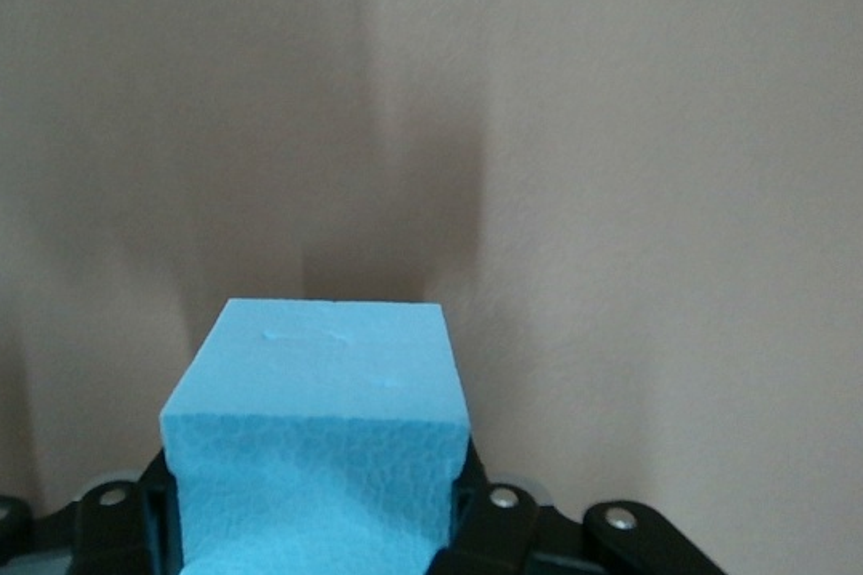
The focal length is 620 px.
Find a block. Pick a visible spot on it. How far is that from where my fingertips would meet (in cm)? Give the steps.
Where the fingertips would meet: at (324, 462), depth ≈ 16.4 cm
Block: at (314, 425), depth ≈ 11.6 cm
Forward = object depth - fingertip depth = 11.6 - 16.4 = -4.8 cm
Right of the fingertips ≈ 0.1 cm
Down from the fingertips ≈ -2.5 cm
Straight-line distance = sqrt(forward^2 + right^2 + down^2) = sqrt((-4.8)^2 + 0.1^2 + (-2.5)^2) = 5.4 cm
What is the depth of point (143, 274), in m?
0.190
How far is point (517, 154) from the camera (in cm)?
18.0
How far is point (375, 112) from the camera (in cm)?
17.7
